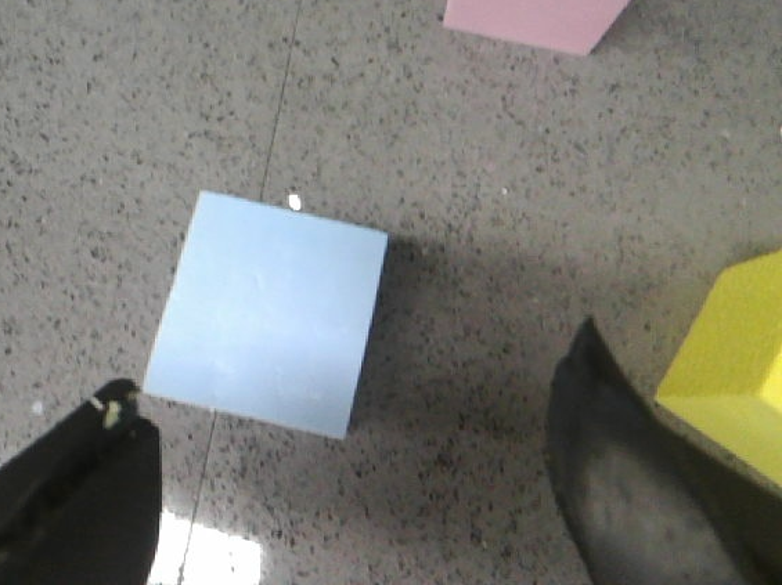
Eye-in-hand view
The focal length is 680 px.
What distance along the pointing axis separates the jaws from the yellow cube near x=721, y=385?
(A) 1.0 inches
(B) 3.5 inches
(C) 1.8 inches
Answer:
B
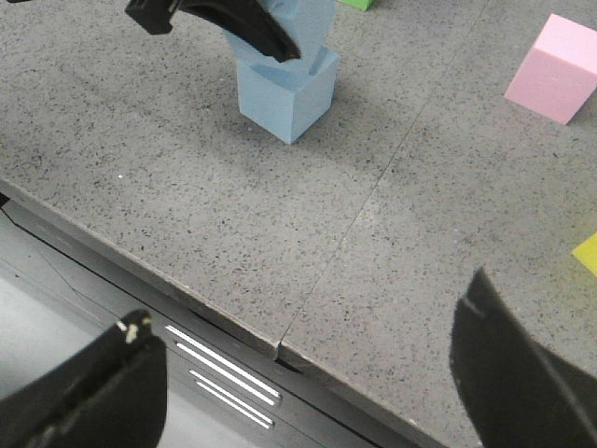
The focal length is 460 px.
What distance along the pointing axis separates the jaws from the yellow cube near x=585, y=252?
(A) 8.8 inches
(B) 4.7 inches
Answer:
A
